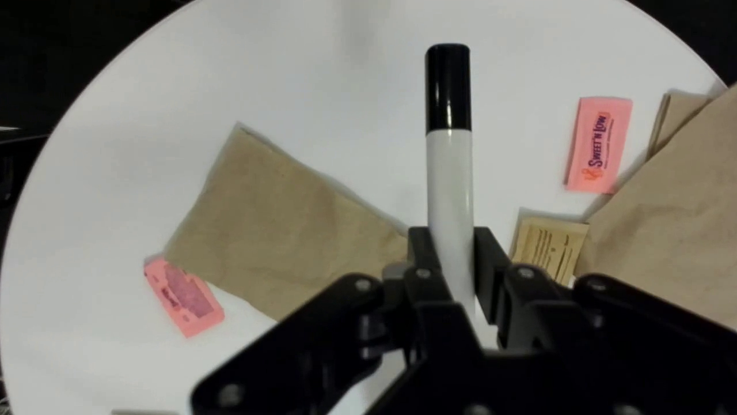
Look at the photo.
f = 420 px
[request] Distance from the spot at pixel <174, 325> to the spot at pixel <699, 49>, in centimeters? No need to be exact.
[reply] 40 centimeters
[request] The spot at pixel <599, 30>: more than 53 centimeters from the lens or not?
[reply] Nope
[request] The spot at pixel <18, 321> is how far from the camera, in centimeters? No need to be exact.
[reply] 30 centimeters
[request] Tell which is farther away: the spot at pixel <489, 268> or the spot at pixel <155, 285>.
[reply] The spot at pixel <155, 285>
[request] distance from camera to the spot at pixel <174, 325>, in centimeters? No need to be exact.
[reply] 30 centimeters
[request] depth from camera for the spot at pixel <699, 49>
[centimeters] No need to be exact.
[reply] 27 centimeters
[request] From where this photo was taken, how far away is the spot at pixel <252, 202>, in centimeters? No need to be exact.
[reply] 28 centimeters
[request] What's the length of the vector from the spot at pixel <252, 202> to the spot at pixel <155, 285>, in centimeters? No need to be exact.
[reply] 9 centimeters
